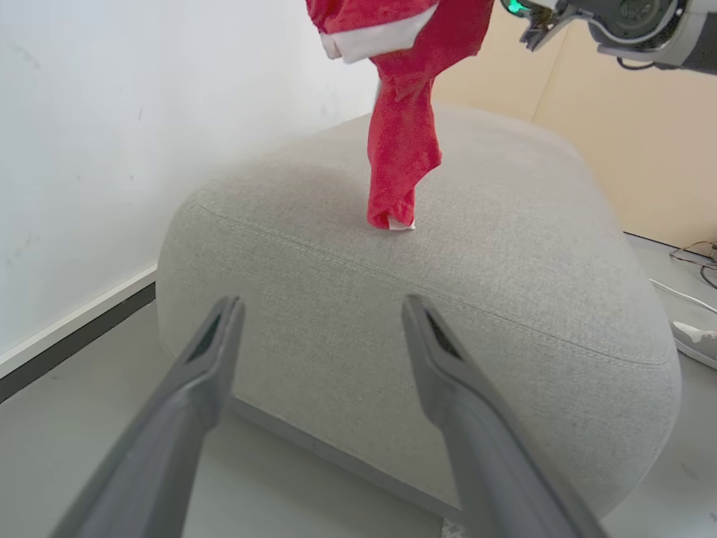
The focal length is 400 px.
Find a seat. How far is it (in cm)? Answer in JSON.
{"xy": [506, 308], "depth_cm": 34.3}
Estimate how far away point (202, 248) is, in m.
0.42
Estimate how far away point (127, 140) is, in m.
0.60
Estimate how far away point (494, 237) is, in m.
0.40
